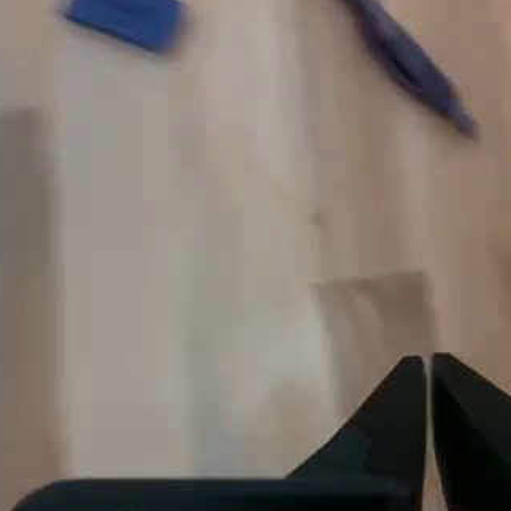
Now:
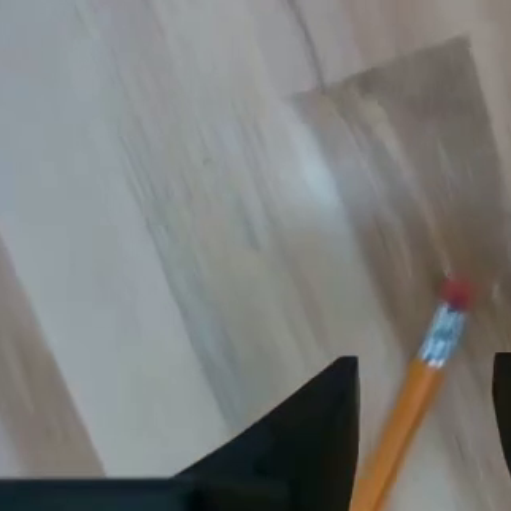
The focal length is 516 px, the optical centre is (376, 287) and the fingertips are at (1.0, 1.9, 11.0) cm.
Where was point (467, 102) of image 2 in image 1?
[422, 308]
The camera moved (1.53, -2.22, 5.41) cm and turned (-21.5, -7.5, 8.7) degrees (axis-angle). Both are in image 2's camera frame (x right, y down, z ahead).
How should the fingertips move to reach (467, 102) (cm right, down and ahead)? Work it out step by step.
Same point in image 1: (422, 308)
Lens distortion: small
Corrected for the turn = (422, 308) rotated by (21.5, 7.5, -8.7) degrees = (484, 93)
Shift in x = 484 - 467 = 17 px
Pixels from centre = 484 - 376 = 108 px
Depth = (focal length × move right - pixels from centre × move ahead) / shift = (516 × 1.53 - 108 × 5.41) / 17 = (789.48 - 584.28) / 17 = 205.2 / 17 = 12.1 cm
Right of the camera = (x - centre x) × depth / focal length = (467 - 376) × 12.1 / 516 = 2.1 cm
Down from the camera = (y - centre y) × depth / focal length = (102 - 287) × 12.1 / 516 = -4.3 cm
From the fingertips = (right, down, depth) - fingertips = (2.1, -4.3, 12.1) - (1.0, 1.9, 11.0) = (1.1, -6.2, 1.1) cm
Between the fingers? no
